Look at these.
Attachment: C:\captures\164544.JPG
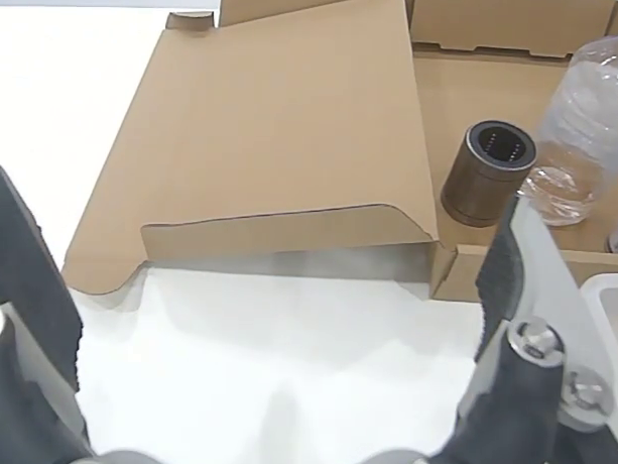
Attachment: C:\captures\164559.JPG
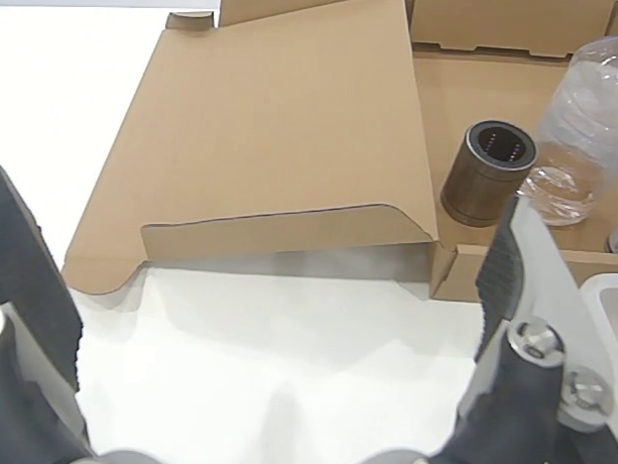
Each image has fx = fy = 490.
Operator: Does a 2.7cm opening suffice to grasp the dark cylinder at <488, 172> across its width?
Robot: no
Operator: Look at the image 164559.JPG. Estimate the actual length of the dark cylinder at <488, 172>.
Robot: approximately 8.4cm
